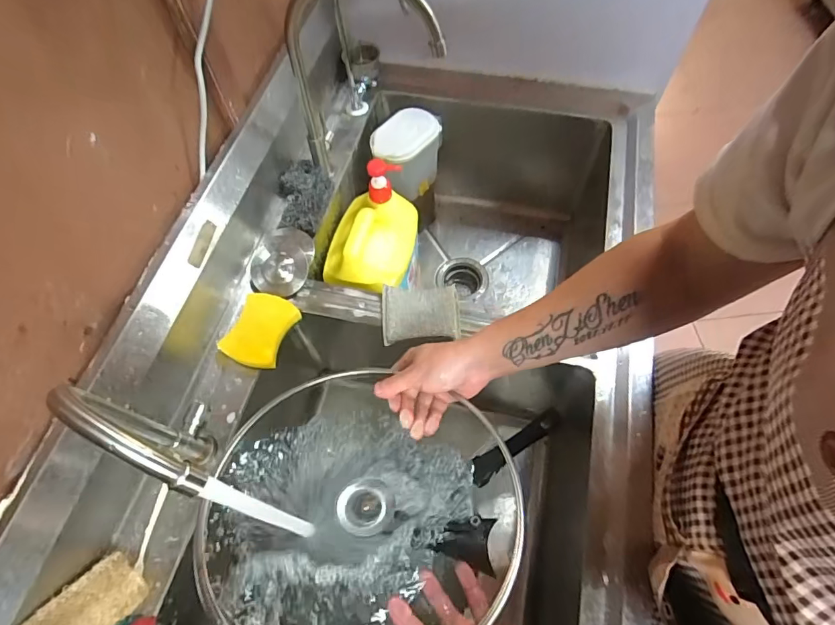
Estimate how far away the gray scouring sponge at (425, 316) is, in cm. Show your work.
Edges: (381, 316), (459, 316)
Actual size ≈ 11.0 cm
Size in pixels = 459 − 381 = 78 px
Focal length ≈ 470 px
Distance from the camera = focal length × actual size ÷ size in pixels = 470 × 11.0 ÷ 78 = 66.3 cm
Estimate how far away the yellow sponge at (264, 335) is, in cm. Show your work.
Edges: (278, 296), (241, 364)
Actual size ≈ 10.8 cm
Size in pixels = √((278 − 241)² + (364 − 296)²) = 77 px
Distance from the camera = focal length × actual size ÷ size in pixels = 470 × 10.8 ÷ 77 = 65.9 cm
